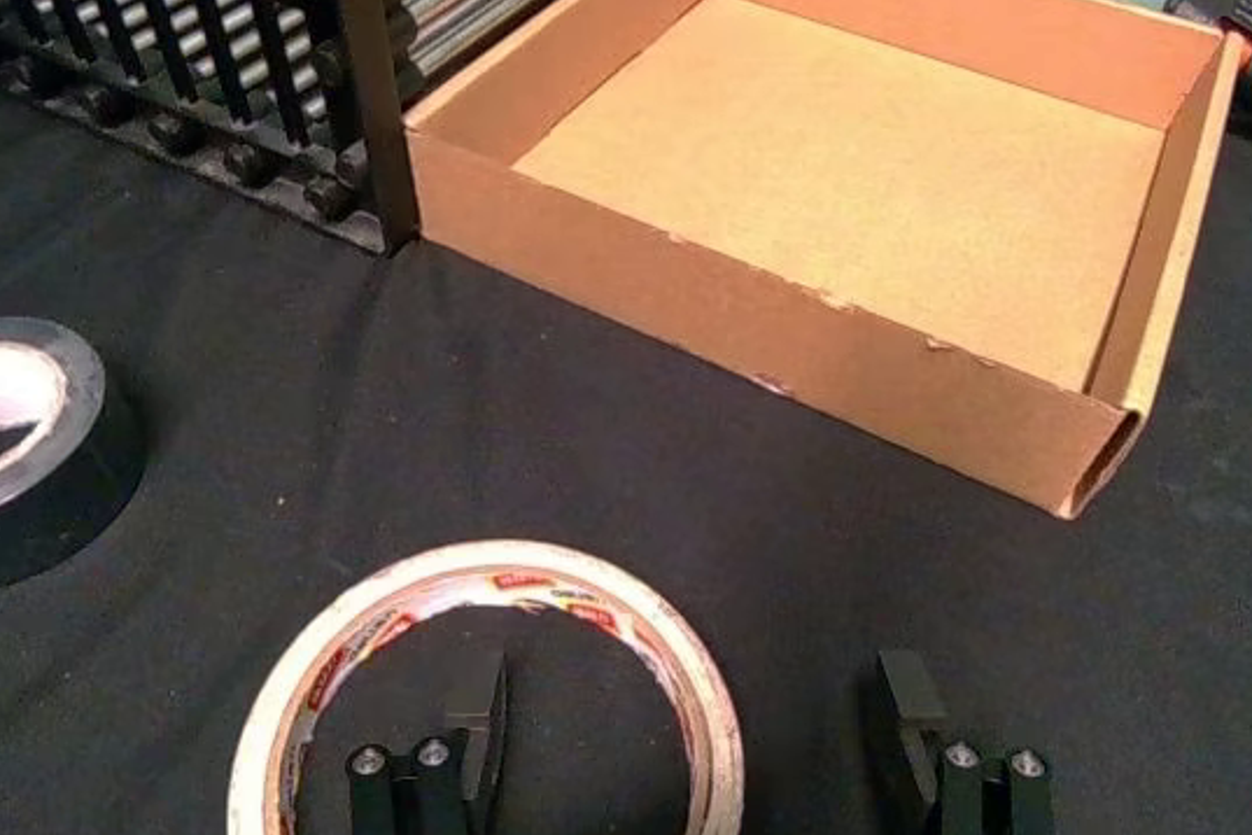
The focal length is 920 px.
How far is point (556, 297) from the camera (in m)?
0.26
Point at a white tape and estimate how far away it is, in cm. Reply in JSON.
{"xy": [483, 574], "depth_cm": 19.9}
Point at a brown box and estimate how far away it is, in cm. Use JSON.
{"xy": [889, 178], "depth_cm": 30.7}
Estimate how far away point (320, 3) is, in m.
0.22
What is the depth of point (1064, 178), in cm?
31.4
